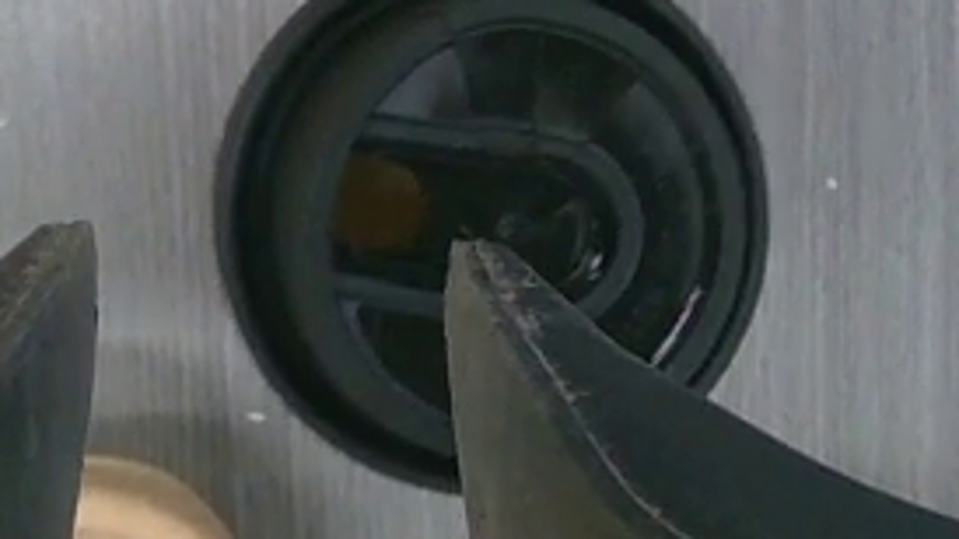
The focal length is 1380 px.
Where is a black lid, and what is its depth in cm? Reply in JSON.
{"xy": [505, 92], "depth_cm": 20.3}
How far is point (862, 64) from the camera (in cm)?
33.8
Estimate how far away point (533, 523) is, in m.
0.099
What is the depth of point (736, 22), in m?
0.334
